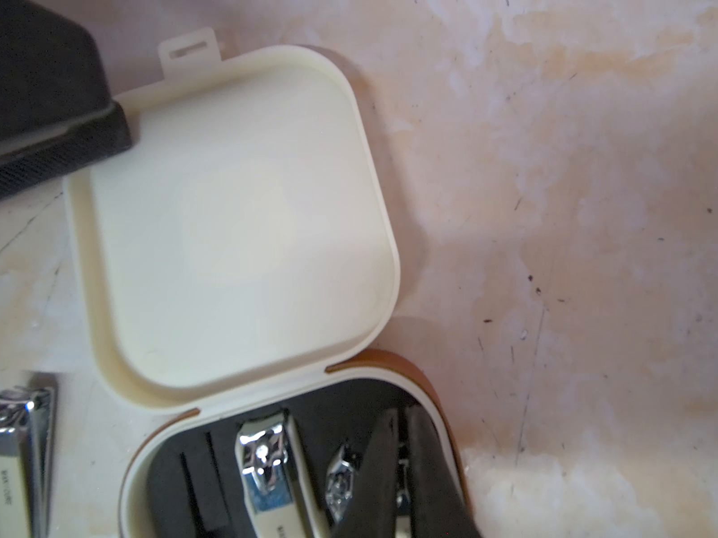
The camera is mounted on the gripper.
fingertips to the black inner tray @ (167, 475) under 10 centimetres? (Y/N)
Y.

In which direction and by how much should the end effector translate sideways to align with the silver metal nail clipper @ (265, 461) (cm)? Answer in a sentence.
The lateral offset of the silver metal nail clipper @ (265, 461) from the gripper fingertips is 4.6 centimetres to the left.

